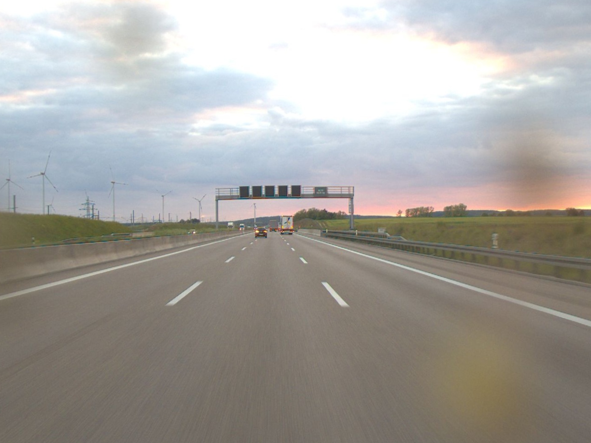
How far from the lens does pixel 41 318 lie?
481 inches

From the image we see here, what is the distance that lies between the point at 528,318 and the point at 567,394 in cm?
635

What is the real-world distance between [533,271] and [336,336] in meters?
17.3

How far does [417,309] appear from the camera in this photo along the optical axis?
1418 cm

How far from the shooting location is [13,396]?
6623mm

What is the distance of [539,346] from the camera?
982cm

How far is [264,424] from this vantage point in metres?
5.79

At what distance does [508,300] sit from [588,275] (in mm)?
7404

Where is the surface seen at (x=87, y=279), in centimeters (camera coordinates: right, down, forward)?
(-590, 156, 2106)

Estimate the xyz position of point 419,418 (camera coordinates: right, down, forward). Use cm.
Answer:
(99, 150, 596)

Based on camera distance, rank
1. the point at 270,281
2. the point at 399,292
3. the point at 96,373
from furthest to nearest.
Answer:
1. the point at 270,281
2. the point at 399,292
3. the point at 96,373

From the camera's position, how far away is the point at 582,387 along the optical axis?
7315 mm

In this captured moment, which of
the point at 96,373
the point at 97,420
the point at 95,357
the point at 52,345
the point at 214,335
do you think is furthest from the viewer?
the point at 214,335

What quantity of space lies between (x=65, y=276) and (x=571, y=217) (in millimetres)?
20311

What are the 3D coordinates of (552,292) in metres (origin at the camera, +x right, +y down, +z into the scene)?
(6.28, 1.66, 18.26)

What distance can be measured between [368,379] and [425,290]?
11.4m

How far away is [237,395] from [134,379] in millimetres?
1233

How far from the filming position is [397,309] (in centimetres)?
1413

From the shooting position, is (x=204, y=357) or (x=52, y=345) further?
(x=52, y=345)

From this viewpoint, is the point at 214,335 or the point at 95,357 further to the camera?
the point at 214,335

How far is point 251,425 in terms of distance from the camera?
574 cm

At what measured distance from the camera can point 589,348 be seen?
31.9 feet

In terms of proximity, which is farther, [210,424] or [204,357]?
[204,357]
